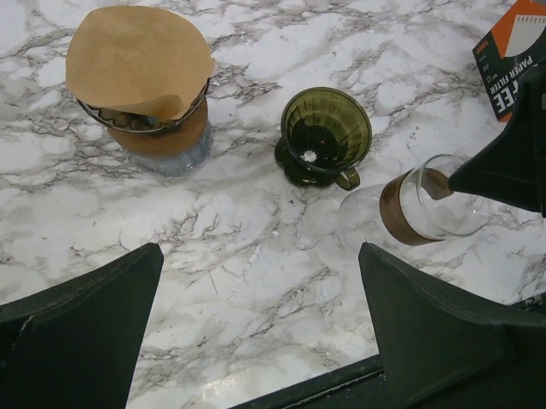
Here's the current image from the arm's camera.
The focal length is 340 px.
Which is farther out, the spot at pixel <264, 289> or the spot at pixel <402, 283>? the spot at pixel <264, 289>
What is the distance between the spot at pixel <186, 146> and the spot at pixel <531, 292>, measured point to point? 49cm
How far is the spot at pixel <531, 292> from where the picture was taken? 46cm
